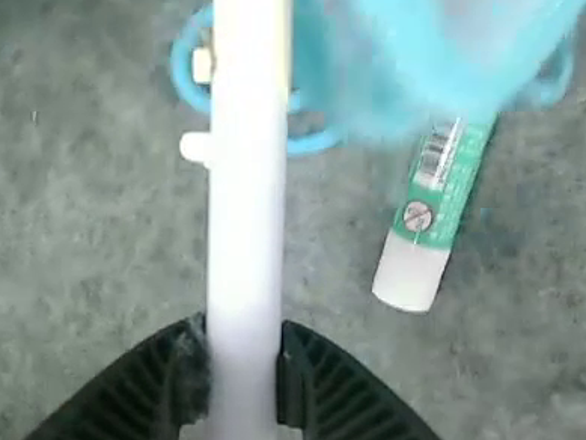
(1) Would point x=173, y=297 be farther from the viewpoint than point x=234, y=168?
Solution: yes
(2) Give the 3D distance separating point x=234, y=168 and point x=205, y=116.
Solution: 96 mm
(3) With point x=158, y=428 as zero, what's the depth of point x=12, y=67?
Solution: 99 mm
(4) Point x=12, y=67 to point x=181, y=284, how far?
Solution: 83 mm
